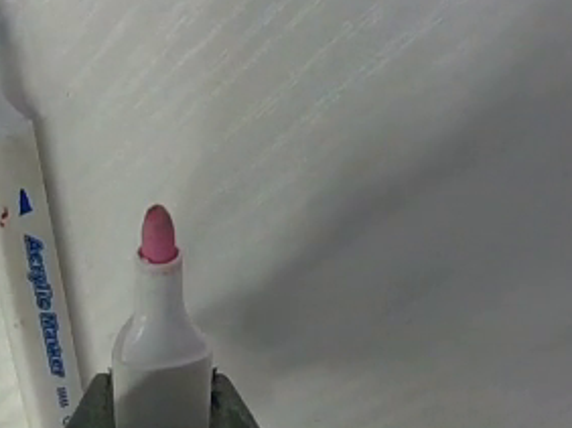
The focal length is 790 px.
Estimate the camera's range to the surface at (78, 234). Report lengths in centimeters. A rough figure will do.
15 centimeters from the camera.
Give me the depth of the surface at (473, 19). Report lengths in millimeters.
I'd estimate 119 millimeters.
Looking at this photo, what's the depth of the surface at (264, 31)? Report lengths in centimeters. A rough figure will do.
About 12 centimeters from the camera.
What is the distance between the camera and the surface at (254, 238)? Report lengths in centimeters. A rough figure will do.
It's about 14 centimeters away.
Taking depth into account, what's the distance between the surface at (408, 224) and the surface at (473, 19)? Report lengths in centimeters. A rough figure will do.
Around 3 centimeters.
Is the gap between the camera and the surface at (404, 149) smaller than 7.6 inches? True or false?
true
